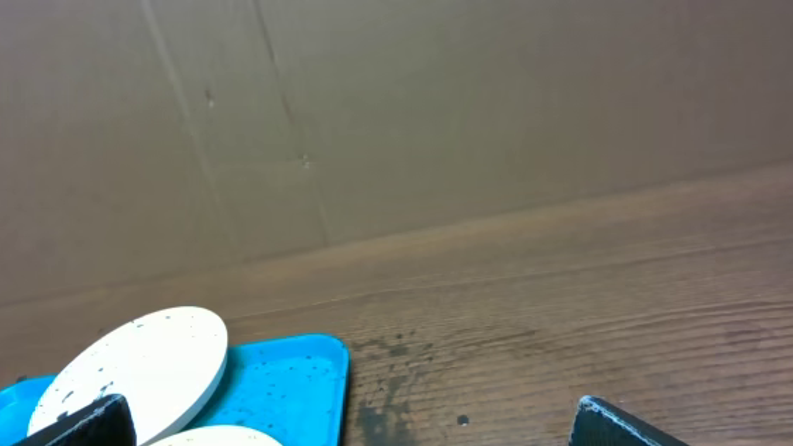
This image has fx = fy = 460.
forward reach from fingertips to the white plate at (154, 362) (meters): 0.301
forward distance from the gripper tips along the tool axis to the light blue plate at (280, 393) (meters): 0.230
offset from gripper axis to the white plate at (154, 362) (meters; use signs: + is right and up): [-0.201, -0.222]
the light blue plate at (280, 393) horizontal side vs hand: left
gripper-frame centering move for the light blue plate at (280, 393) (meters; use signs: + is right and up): [-0.061, -0.197]
